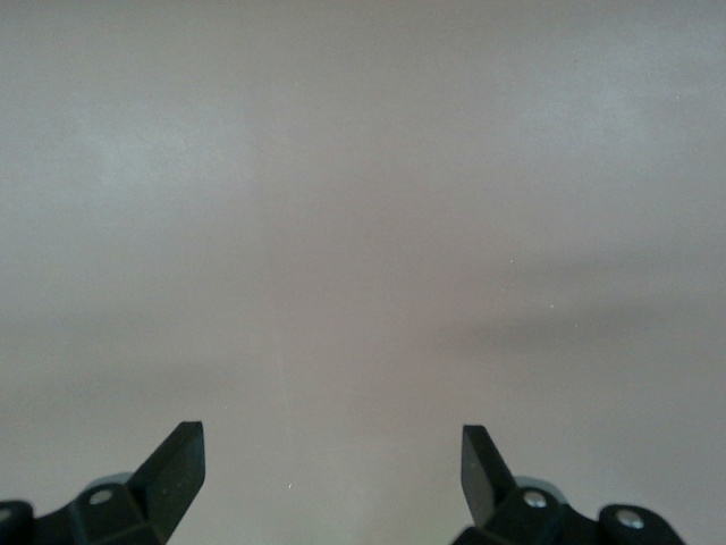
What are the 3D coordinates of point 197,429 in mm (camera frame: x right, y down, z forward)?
(-56, 52, 145)

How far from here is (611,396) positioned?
22.76 inches

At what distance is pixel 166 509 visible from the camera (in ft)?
0.403

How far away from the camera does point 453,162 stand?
1.713ft

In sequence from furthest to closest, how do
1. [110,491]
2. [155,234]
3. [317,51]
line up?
1. [155,234]
2. [317,51]
3. [110,491]

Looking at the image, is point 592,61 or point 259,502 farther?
point 259,502

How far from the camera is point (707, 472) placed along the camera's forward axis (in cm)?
59.9

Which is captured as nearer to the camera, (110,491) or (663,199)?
(110,491)

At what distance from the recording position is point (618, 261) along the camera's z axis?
21.39 inches

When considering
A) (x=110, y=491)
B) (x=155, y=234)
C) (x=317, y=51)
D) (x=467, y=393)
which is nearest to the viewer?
(x=110, y=491)

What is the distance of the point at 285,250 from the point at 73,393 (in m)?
0.350

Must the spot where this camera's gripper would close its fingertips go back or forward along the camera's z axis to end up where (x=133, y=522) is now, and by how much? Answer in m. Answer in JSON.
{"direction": "back", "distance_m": 0.058}

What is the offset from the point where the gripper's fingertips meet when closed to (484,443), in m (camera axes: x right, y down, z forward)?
(0.046, -0.009, -0.033)

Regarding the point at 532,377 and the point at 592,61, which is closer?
the point at 592,61

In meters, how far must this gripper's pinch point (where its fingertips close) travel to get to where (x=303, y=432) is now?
0.459

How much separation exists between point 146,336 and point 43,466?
0.249 m

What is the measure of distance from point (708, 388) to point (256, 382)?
597 millimetres

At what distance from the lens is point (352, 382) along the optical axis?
576mm

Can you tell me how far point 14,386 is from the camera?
580 mm

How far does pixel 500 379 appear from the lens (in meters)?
0.574

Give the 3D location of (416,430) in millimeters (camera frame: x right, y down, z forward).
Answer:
(68, 210, 589)

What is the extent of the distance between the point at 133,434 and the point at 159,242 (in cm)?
26.9

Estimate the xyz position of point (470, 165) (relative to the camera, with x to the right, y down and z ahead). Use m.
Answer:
(0.124, -0.130, 0.523)

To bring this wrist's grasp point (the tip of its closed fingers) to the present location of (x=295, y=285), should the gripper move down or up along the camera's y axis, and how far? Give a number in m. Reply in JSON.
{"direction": "up", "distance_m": 0.046}

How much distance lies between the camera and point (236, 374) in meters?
0.575

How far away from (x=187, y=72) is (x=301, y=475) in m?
0.533

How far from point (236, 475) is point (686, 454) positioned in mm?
619
